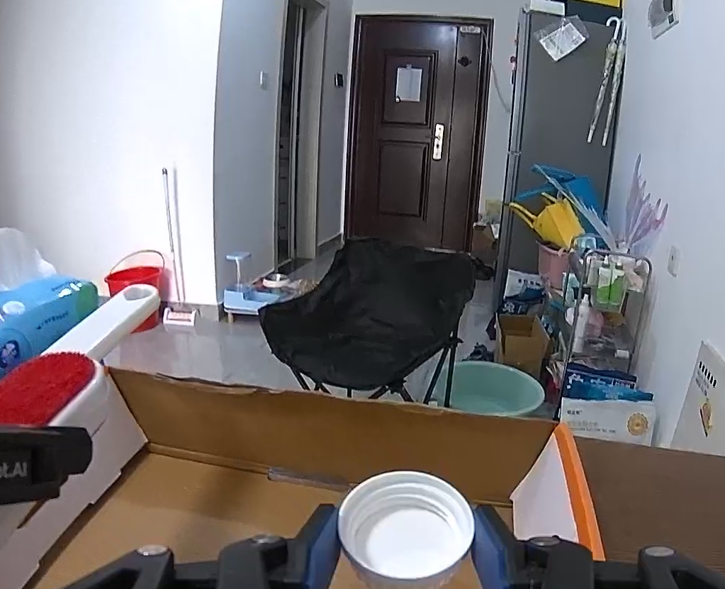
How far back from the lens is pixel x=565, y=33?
2.42 meters
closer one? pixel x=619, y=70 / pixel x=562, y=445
Pixel x=562, y=445
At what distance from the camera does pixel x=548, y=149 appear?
2.64 meters
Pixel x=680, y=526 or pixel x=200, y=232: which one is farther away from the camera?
Pixel x=200, y=232
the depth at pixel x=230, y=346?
2.54 meters
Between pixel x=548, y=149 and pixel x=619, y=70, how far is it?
0.61 meters
